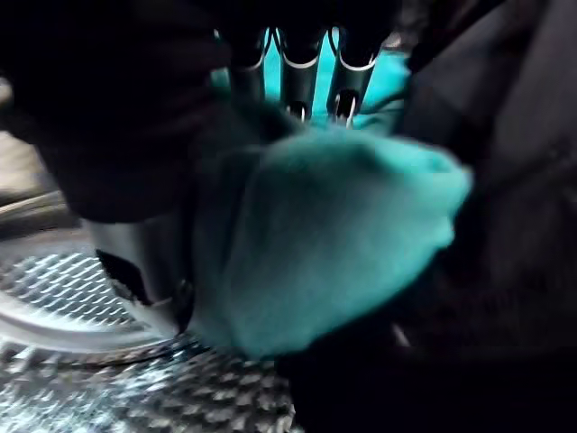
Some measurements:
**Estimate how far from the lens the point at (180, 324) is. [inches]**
Approx. 3.0 inches

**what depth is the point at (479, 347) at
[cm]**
Approx. 7.2 centimetres

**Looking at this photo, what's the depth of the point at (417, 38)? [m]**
Approx. 0.115 metres

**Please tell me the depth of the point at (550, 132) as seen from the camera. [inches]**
Approx. 4.2 inches

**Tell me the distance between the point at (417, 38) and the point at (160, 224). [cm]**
Approx. 12.5 centimetres

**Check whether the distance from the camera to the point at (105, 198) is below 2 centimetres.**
No

